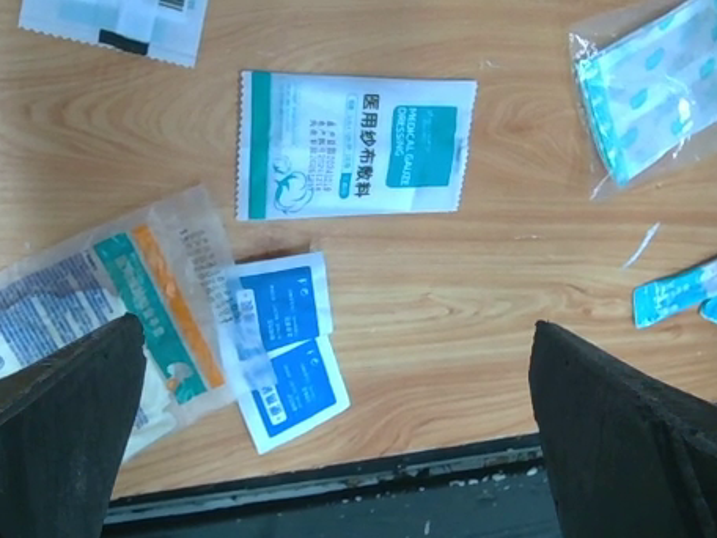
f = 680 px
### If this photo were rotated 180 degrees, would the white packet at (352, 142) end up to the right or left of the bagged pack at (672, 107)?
right

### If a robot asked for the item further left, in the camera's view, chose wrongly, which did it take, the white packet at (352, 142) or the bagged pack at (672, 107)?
the bagged pack

